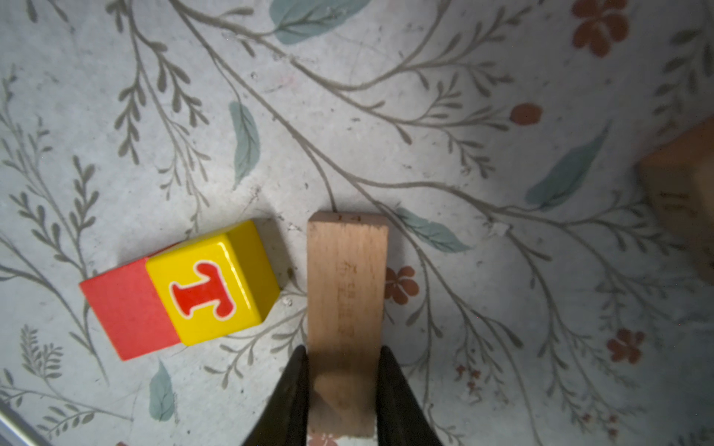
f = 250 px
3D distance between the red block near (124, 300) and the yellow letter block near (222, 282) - 1.5 inches.
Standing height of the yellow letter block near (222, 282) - 0.8 inches.
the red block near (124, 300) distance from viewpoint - 3.3 inches.
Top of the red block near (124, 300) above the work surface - 0.6 inches.
